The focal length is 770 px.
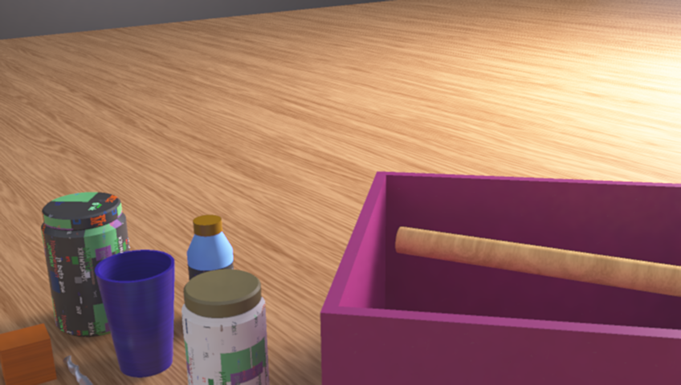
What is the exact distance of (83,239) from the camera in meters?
0.773

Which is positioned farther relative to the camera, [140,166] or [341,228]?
[140,166]

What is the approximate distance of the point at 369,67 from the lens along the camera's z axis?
2.223 metres

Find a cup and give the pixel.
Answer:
(140, 309)

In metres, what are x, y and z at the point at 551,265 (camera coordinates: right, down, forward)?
(0.183, 0.064, 0.671)

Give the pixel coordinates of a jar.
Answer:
(225,329)

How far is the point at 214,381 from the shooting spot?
2.072ft

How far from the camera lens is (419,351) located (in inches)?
19.90

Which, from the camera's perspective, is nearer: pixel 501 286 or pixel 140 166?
pixel 501 286

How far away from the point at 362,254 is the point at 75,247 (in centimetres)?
32.0

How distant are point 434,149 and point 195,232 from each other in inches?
28.69

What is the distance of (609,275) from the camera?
0.655 m

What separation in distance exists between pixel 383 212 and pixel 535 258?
0.161 meters

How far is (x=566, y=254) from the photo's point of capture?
67.1cm

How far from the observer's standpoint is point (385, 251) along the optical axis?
2.622 feet

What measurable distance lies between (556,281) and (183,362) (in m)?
0.382

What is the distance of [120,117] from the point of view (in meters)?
1.709

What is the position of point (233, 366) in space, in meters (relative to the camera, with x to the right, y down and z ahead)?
(-0.087, 0.141, 0.628)

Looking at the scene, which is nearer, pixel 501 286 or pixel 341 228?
pixel 501 286
